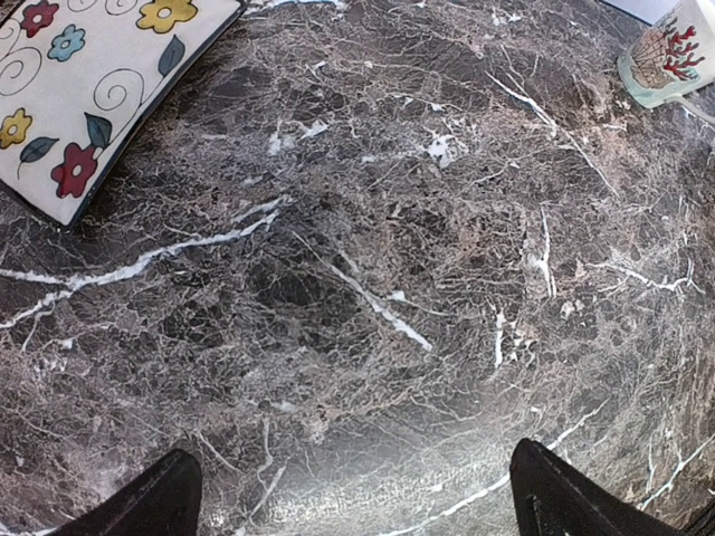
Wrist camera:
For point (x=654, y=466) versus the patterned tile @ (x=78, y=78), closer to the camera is the patterned tile @ (x=78, y=78).
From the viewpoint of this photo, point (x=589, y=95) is 30.7 cm away.
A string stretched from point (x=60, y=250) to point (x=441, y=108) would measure 29.1 cm.
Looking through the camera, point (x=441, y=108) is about 26.8 cm away.
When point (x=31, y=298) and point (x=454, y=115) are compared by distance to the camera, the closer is point (x=31, y=298).
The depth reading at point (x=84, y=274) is 20.8 cm.
